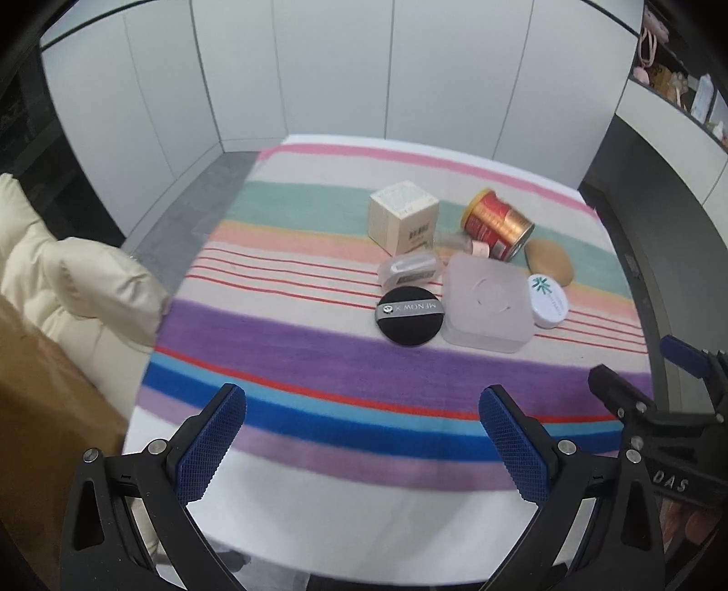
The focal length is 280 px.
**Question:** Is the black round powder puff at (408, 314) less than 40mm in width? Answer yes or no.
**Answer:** No

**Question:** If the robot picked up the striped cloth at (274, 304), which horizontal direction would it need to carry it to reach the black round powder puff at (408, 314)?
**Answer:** Right

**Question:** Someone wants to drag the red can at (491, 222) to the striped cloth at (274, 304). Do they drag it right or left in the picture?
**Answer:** Left

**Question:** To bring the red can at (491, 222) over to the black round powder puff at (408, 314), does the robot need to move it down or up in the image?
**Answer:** Down

